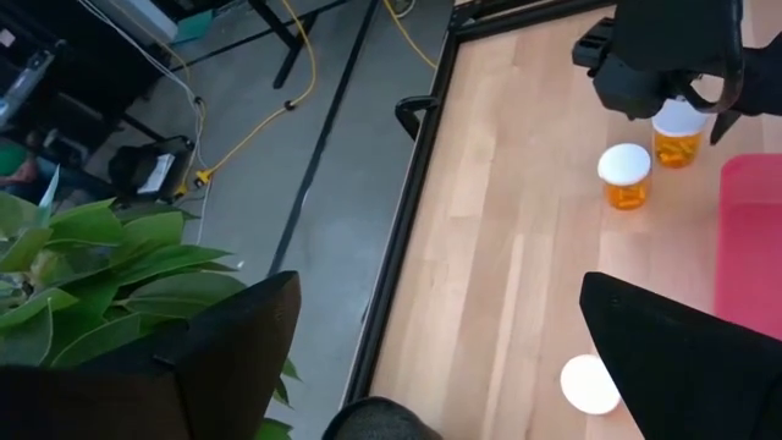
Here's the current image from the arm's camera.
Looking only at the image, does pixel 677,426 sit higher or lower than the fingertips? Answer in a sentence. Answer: In the image, pixel 677,426 appears lower than the fingertips.
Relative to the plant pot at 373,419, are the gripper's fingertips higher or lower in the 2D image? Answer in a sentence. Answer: In the 2D image, the gripper's fingertips appear higher than the plant pot at 373,419.
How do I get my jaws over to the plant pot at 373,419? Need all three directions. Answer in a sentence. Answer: The move that takes the tool tip to the plant pot, in its own frame, is 3.1 centimetres left, 24.8 centimetres down and 19.2 centimetres forward.
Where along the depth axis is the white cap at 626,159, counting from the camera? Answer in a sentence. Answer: Relative to the camera, the white cap at 626,159 sits at a depth of 38.9 centimetres.
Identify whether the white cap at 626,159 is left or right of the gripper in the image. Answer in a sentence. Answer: Compared with the jaws, the white cap at 626,159 is off to the right.
